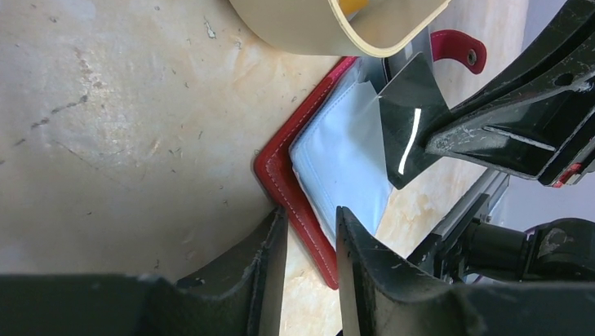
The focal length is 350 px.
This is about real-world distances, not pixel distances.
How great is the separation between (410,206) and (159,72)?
0.226 metres

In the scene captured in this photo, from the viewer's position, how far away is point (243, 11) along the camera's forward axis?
10.7cm

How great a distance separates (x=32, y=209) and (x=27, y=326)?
6.6 centimetres

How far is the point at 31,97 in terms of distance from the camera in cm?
8.0

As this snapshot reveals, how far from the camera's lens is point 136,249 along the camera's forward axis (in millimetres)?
106

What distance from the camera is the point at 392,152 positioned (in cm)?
20.2

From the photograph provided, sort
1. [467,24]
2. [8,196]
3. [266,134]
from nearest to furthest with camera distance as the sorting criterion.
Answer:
[8,196] < [266,134] < [467,24]

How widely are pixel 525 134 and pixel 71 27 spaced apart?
0.231m

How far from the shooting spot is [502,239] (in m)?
0.386

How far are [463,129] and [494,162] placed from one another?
0.035m

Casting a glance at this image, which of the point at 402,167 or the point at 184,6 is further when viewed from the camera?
the point at 402,167

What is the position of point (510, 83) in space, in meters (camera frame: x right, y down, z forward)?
(0.127, -0.050, 0.205)

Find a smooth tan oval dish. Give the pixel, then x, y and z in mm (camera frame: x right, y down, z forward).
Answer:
(284, 15), at (-4, -43, 98)

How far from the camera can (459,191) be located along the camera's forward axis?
39.1cm

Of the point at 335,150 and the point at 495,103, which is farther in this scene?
the point at 495,103

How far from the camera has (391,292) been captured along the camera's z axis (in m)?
0.059

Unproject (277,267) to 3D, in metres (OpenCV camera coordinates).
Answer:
(-0.006, 0.030, 0.108)

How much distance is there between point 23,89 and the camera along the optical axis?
3.10 inches
